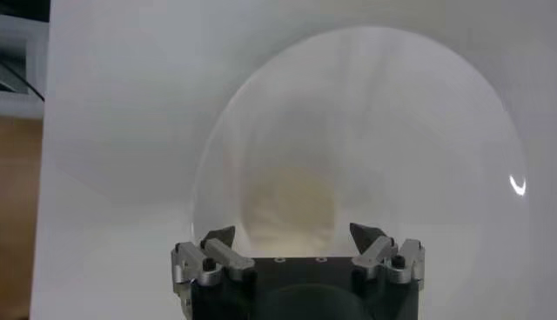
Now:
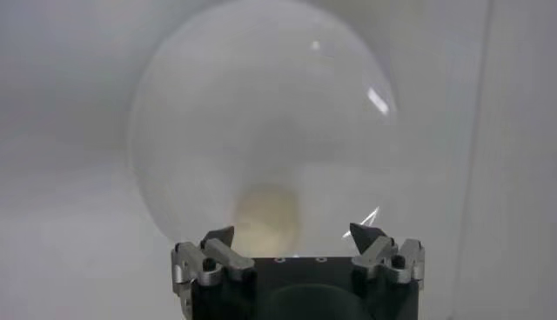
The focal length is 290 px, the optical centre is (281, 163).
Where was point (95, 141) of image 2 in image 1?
[150, 210]
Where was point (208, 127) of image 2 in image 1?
[281, 194]
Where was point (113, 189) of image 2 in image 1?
[166, 267]
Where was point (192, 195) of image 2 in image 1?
hidden
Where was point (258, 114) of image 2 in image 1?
[340, 178]
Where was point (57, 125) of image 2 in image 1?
[110, 191]
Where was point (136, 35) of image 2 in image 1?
[205, 85]
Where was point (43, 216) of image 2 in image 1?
[85, 299]
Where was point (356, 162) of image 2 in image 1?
[456, 237]
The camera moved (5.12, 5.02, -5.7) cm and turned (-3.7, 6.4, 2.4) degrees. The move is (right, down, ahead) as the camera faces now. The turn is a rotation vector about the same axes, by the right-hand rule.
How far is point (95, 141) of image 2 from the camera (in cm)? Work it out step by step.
In image 1: (150, 210)
Lens distortion: small
Corrected for the turn = (150, 210) rotated by (3.7, -6.4, -2.4) degrees = (112, 200)
Shift in y = 200 - 141 = 59 px
Pixels from centre = 200 - 163 = 37 px
Depth = (focal length * move down - pixels from centre * move ahead) / shift = (290 * 5.02 - 37 * (-5.7)) / 59 = (1455.8 - (-210.9)) / 59 = 1666.7 / 59 = 28.2 cm
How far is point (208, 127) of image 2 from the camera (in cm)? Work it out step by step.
In image 1: (281, 194)
Lens distortion: small
Corrected for the turn = (281, 194) rotated by (3.7, -6.4, -2.4) degrees = (249, 176)
Shift in y = 176 - 127 = 49 px
Pixels from centre = 176 - 163 = 13 px
Depth = (focal length * move down - pixels from centre * move ahead) / shift = (290 * 5.02 - 13 * (-5.7)) / 49 = (1455.8 - (-74.1)) / 49 = 1529.9 / 49 = 31.2 cm
